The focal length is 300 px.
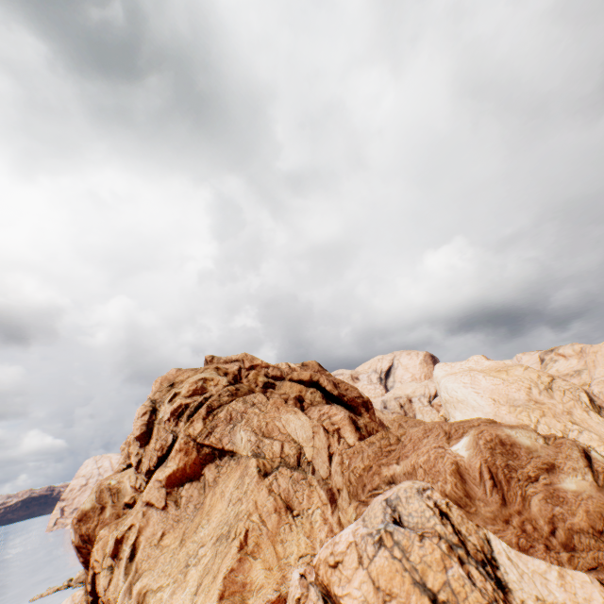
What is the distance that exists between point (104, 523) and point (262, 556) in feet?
88.6

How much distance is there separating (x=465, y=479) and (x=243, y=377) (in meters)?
26.0

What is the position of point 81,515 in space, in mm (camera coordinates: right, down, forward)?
(-27386, 26565, 37531)

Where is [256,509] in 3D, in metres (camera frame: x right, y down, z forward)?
(-3.61, 16.33, 23.81)

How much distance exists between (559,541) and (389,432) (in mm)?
14807

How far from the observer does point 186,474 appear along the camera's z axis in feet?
90.0

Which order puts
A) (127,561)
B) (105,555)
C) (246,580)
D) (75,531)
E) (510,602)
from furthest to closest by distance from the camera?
1. (75,531)
2. (105,555)
3. (127,561)
4. (246,580)
5. (510,602)

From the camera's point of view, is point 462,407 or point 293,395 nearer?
point 462,407

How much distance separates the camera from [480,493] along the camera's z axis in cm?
2050

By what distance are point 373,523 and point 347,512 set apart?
488 cm

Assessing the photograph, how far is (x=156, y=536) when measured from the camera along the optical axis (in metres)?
24.2

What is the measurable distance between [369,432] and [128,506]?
89.3 feet

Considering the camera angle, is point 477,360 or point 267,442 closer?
point 267,442

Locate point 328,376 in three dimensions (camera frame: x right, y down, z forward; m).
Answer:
(4.46, 12.30, 50.12)

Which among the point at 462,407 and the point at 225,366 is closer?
the point at 462,407

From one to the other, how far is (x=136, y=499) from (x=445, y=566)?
29.5m

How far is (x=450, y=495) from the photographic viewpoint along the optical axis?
20875mm

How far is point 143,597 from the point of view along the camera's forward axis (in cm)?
2103

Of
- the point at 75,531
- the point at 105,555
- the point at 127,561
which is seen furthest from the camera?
the point at 75,531

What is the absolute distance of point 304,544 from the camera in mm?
22812

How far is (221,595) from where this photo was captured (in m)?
19.5

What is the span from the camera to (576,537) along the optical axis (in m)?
18.1

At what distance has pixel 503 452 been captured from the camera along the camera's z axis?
21516 millimetres
